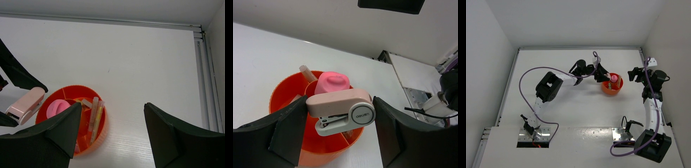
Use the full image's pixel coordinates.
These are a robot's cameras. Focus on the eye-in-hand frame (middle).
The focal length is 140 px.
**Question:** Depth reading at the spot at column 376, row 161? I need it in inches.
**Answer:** about 11.3 inches

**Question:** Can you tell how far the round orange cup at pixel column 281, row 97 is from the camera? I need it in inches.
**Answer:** about 9.1 inches

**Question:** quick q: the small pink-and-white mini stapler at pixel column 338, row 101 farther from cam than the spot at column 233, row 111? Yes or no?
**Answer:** no

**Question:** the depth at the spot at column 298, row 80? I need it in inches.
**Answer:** about 9.8 inches

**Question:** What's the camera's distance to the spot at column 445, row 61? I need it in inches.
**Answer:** about 26.1 inches

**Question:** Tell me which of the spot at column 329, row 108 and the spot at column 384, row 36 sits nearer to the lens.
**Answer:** the spot at column 329, row 108

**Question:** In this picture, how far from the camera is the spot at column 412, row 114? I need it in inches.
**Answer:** about 16.5 inches

